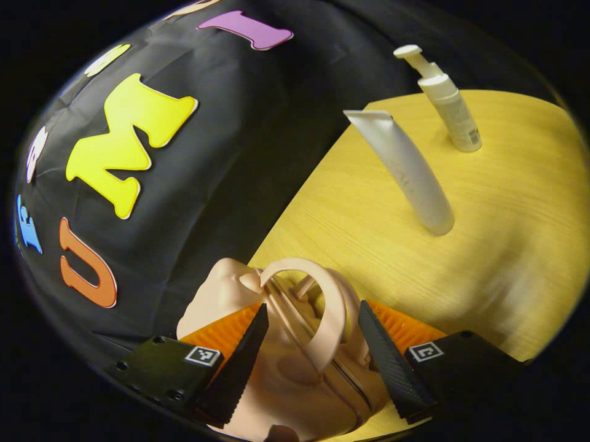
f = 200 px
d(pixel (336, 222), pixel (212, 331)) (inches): 10.9
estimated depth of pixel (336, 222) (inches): 12.9
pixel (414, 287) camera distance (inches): 6.7
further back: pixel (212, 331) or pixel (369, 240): pixel (369, 240)
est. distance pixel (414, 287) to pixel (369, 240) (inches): 4.0
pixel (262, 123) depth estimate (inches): 16.2
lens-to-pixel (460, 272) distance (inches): 5.3
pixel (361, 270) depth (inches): 9.5
